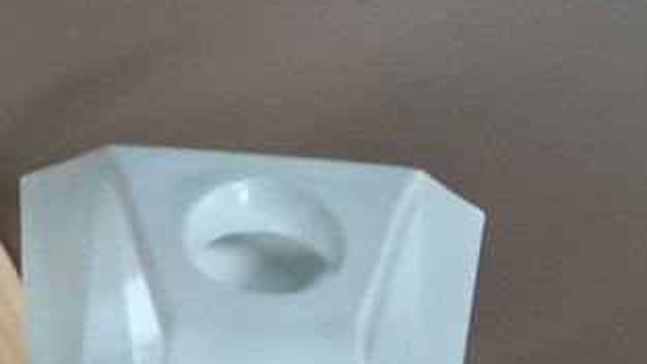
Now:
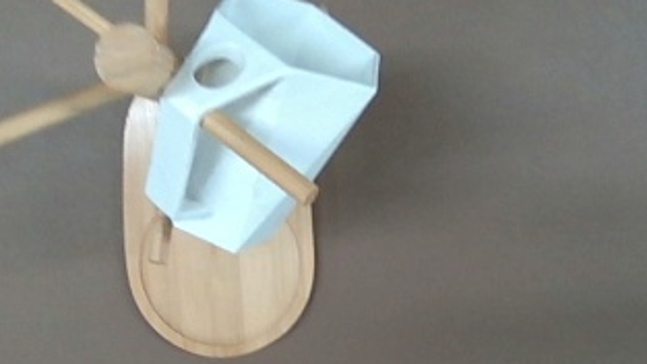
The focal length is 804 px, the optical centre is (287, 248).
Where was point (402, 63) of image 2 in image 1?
[105, 79]
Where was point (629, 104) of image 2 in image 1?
[434, 40]
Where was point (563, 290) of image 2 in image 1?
hidden
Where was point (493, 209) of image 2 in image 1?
hidden
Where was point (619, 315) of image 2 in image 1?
[516, 319]
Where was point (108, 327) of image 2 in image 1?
out of view
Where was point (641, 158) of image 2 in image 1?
[474, 106]
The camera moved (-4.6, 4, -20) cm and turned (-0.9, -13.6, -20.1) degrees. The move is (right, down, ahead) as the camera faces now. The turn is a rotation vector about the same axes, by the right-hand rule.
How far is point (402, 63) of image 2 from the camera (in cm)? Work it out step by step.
Match in image 1: (105, 79)
Lens distortion: small
Without the rotation = (105, 79) rotated by (0.9, 13.6, 20.1) degrees = (365, 50)
Parallax in x = 365 - 402 = -37 px
Pixels from centre = 365 - 287 = 78 px
Depth = (focal length * move right - pixels from centre * move ahead) / parallax = (804 * (-4.6) - 78 * (-20)) / (-37) = (-3698.4 - (-1560)) / (-37) = -2138.4 / (-37) = 57.8 cm
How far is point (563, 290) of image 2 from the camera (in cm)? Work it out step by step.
Match in image 1: hidden, so can't triangulate
Estimated depth ≈ 59.7 cm
